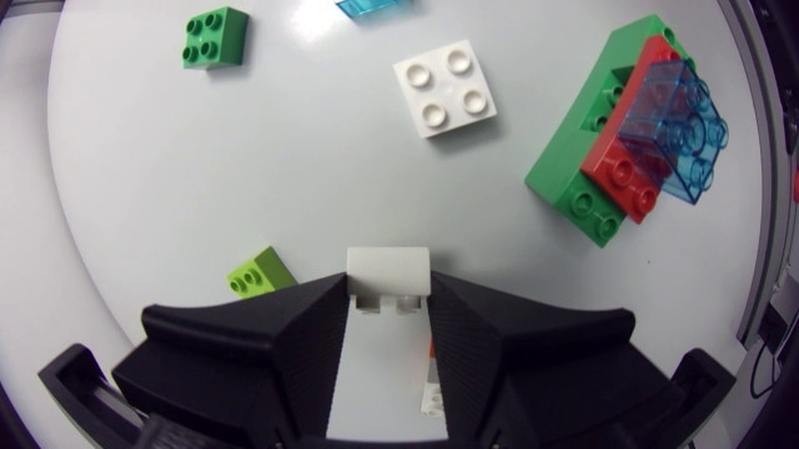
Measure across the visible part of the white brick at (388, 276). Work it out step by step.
True span ~ 1.9 cm
Opposite edges: (388, 247), (388, 298)
Span in pixels = 298 - 247 = 51 px
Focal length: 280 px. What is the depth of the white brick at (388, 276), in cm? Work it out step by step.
Distance = focal length * true span / span in pixels = 280 * 1.9 / 51 = 10.4 cm
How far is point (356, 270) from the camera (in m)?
0.10
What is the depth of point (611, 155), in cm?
6.6
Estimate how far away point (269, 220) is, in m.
0.15
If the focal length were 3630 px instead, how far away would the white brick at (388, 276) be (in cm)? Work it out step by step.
Distance = focal length * true span / span in pixels = 3630 * 1.9 / 51 = 135.2 cm
